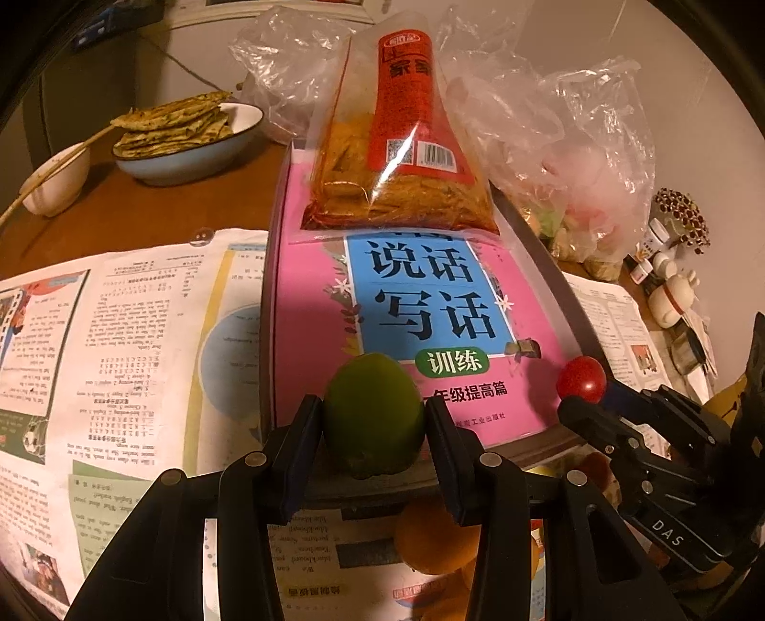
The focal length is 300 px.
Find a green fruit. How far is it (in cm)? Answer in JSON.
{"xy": [373, 404], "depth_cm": 10.8}
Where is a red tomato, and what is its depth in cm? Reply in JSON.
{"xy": [583, 378], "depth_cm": 13.3}
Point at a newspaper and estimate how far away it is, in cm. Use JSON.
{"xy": [612, 311], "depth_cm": 28.8}
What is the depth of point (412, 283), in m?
0.203
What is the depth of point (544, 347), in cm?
20.3
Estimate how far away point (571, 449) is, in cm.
13.0
